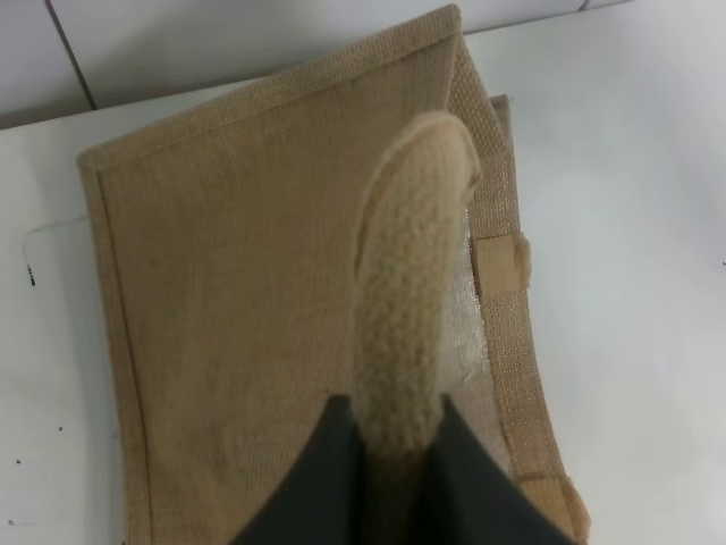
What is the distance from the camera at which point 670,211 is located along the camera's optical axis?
524mm

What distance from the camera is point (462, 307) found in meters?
0.48

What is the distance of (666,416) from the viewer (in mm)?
492

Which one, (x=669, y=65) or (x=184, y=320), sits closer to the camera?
(x=184, y=320)

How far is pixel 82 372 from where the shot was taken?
1.514ft

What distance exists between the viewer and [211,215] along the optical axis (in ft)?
1.49

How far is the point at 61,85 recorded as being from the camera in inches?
19.36

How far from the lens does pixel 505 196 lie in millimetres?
495

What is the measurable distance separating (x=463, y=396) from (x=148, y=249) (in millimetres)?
233

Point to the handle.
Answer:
[408,308]

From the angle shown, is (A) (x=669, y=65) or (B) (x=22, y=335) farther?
(A) (x=669, y=65)

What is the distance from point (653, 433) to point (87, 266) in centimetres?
41.0

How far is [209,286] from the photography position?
450mm

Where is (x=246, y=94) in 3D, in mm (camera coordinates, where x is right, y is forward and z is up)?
(-75, 449, 113)

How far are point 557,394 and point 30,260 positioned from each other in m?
0.37

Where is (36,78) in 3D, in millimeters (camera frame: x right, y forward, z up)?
(-223, 478, 130)

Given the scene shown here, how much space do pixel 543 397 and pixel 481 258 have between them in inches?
4.12
